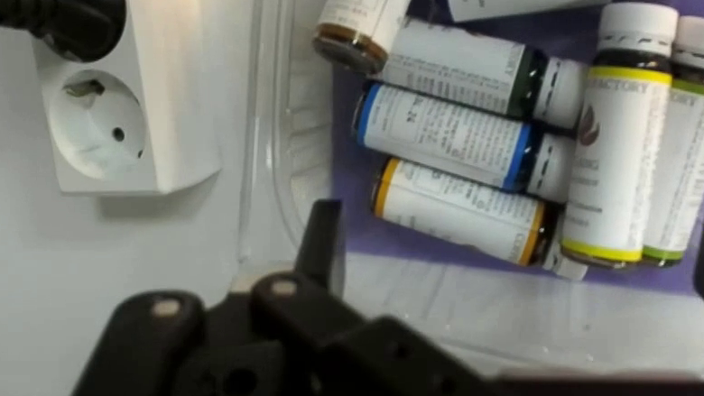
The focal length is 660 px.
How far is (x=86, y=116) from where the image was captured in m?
0.26

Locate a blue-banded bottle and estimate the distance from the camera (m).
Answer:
[444,135], 0.215 m

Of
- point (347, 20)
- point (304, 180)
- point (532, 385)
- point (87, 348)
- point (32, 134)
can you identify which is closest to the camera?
point (532, 385)

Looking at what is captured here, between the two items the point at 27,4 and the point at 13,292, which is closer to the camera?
the point at 27,4

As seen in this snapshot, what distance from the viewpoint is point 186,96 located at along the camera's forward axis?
0.837 feet

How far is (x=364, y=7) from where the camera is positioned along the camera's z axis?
19.0cm

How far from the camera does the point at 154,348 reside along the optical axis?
0.10 m

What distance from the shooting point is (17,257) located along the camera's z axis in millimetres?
328

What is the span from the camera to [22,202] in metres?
0.32

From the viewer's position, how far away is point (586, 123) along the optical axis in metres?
0.19

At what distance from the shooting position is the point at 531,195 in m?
0.22

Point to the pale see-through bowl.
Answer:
(276, 97)

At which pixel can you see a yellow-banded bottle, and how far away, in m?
(619,142), 0.186 m

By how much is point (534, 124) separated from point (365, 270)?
0.311ft

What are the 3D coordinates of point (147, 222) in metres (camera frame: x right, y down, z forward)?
(-0.089, 0.010, 0.299)

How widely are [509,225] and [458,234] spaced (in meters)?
0.02

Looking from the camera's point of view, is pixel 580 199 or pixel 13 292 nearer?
pixel 580 199

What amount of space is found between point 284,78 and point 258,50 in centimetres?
1.5

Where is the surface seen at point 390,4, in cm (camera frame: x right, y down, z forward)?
(1.2, -5.8, 19.4)

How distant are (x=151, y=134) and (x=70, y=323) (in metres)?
0.14
